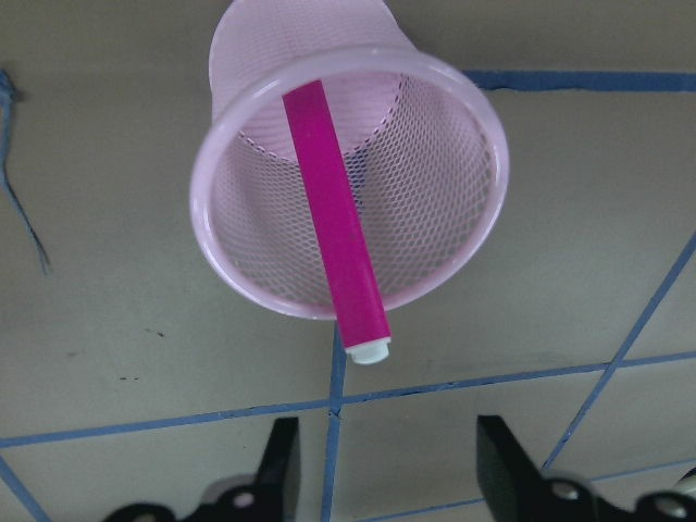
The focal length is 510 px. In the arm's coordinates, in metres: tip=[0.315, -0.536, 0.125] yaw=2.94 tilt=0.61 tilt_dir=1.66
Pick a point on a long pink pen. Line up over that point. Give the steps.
Long pink pen: pixel (334, 234)
Where the gripper would land: (319, 210)
Error right in the image ≈ -0.007 m (as if seen from straight overhead; perspective puts the point's pixel right of the landing spot)
Error up in the image ≈ 0.057 m (as if seen from straight overhead; perspective puts the point's pixel below the landing spot)
Image right, in the arm's axes = (cos(yaw), sin(yaw)) = (cos(2.94), sin(2.94)) = (-0.980, 0.200)
Image up, in the arm's axes = (-sin(yaw), cos(yaw)) = (-0.200, -0.980)
Move = error right * image right + error up * image up = -0.007 * (-0.980, 0.200) + 0.057 * (-0.200, -0.980) = (-0.005, -0.057) m
Target = tip + move = (0.315, -0.536) + (-0.005, -0.057) = (0.310, -0.593) m
Length of the move = sqrt((-0.005)^2 + (-0.057)^2) = 0.057 m
Lined up to begin with (within 0.02 m)? 0.057 >= 0.02, so no
